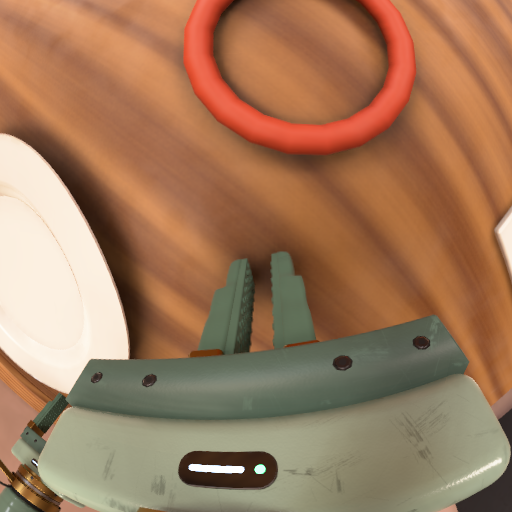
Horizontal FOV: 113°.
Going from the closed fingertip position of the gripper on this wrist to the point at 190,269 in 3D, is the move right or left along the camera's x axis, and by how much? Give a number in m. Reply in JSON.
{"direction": "left", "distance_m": 0.045}

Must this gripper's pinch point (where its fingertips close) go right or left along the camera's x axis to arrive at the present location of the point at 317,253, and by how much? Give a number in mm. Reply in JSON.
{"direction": "right", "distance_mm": 32}

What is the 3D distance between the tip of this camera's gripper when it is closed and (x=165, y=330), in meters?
0.090

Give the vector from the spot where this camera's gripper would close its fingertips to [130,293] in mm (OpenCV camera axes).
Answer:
(-93, 18, 16)

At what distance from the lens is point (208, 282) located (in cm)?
16.2

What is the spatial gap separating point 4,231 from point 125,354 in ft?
0.509

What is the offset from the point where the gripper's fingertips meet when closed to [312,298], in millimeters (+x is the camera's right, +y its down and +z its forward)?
(32, 19, 11)

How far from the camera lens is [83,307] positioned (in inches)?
6.56

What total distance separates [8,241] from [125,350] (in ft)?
0.479

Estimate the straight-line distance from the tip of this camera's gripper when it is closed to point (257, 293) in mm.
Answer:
19

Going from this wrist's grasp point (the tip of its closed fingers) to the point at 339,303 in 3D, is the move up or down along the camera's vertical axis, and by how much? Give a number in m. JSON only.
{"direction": "down", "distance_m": 0.023}

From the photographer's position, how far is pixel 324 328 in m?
0.172

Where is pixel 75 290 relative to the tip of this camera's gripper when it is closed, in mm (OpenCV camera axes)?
(-143, 18, 13)

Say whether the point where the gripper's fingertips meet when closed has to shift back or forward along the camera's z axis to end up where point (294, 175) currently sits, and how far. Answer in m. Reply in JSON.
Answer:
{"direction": "back", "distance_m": 0.018}

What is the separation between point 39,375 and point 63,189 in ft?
0.766

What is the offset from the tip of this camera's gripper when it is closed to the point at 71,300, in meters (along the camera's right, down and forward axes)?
(-0.152, 0.027, 0.017)

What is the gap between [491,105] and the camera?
0.103m

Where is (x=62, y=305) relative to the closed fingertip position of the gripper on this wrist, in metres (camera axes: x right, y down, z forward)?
(-0.166, 0.033, 0.020)

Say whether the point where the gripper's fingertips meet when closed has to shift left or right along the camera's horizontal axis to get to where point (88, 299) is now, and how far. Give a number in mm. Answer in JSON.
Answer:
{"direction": "left", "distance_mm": 120}

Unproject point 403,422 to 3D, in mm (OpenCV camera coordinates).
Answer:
(28, 31, 36)
